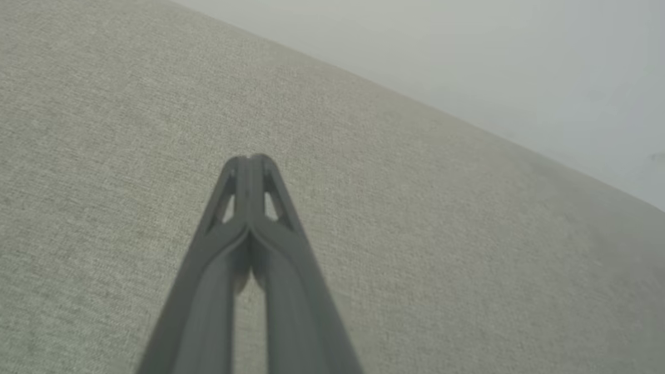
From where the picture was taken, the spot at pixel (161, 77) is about 297 millimetres away.
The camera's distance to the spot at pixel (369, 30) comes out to 656 millimetres.
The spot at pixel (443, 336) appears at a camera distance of 262 millimetres.
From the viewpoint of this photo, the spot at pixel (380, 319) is 248 millimetres away.
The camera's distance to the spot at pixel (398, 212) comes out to 316 millimetres.
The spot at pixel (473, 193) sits 390 millimetres from the camera.
